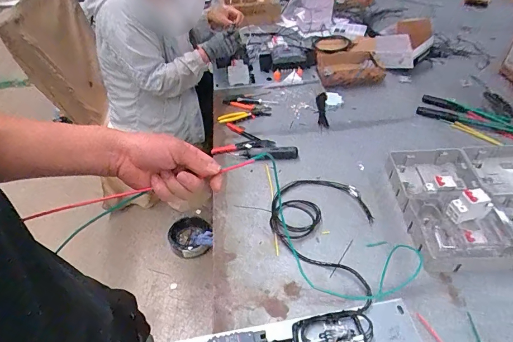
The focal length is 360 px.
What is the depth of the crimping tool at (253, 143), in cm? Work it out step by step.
Opposite edges: (210, 150), (298, 157)
Real size across the line of sight ≈ 27.4 cm
Apparent size = √((298 − 210)² + (157 − 150)²) = 88 px
Depth = focal length × real size ÷ apparent size = 360 × 27.4 ÷ 88 = 112.1 cm
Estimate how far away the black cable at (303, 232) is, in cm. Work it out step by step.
Opposite edges: (270, 211), (373, 296)
Real size across the line of sight ≈ 33.8 cm
Apparent size = √((373 − 270)² + (296 − 211)²) = 134 px
Depth = focal length × real size ÷ apparent size = 360 × 33.8 ÷ 134 = 90.8 cm
